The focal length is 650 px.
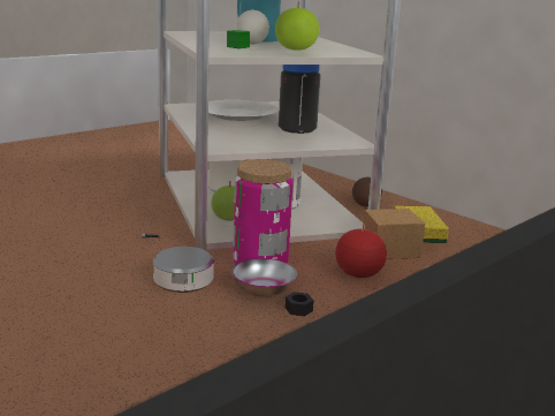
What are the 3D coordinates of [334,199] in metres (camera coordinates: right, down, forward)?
(0.109, -0.016, 1.246)

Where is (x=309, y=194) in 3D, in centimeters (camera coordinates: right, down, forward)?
(6.2, -2.7, 127.0)

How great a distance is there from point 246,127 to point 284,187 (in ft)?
0.88

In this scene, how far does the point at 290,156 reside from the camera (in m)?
1.01

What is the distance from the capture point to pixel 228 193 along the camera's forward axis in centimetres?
109.0

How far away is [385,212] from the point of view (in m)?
1.05

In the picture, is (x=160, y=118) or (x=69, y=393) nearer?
(x=69, y=393)

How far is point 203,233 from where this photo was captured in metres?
1.00

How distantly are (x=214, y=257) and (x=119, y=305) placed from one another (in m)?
0.20

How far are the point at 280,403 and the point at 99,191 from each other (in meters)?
1.06

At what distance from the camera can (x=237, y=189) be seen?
0.93 metres

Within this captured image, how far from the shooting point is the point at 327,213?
1.17 meters

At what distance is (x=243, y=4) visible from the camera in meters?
1.14

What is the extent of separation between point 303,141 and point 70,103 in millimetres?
820

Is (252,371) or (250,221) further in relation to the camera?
(250,221)

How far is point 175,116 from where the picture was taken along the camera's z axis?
1.20 m

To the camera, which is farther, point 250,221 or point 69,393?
point 250,221
